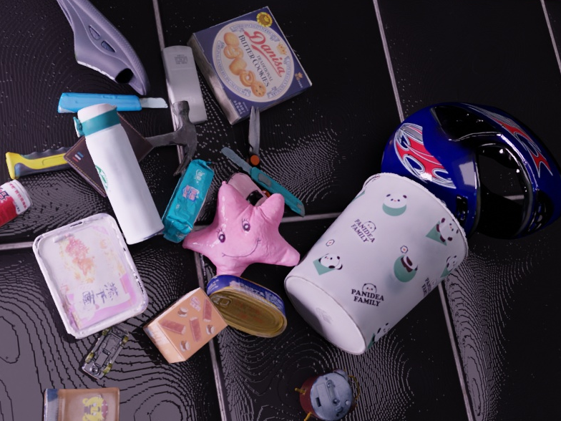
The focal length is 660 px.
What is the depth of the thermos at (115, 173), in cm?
104.7
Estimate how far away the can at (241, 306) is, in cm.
111.7
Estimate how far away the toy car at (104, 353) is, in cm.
104.2
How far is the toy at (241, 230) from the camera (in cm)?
112.0
